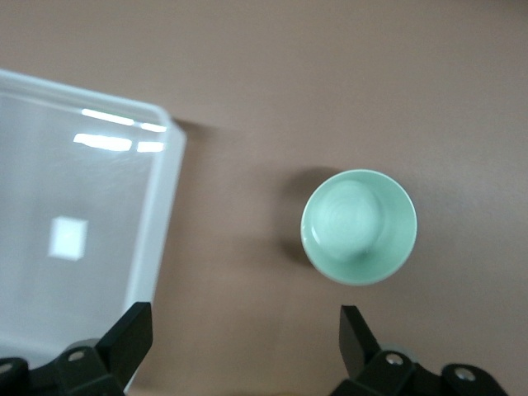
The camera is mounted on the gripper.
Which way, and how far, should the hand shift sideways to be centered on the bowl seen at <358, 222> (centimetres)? Best guess: 11.6 centimetres right.
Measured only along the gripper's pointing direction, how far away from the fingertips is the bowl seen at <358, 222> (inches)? Still 8.2 inches.
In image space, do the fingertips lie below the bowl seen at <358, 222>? Yes.
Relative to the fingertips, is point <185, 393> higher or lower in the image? In the image, point <185, 393> appears lower than the fingertips.
